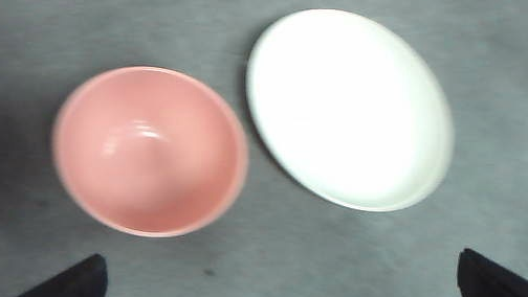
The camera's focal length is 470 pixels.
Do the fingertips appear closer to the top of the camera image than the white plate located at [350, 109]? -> no
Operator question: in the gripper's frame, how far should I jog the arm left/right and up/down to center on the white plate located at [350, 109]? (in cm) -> right by 6.2 cm / down by 5.0 cm
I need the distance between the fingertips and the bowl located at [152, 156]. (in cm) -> 26.4 cm
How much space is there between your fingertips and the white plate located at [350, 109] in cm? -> 34.2 cm
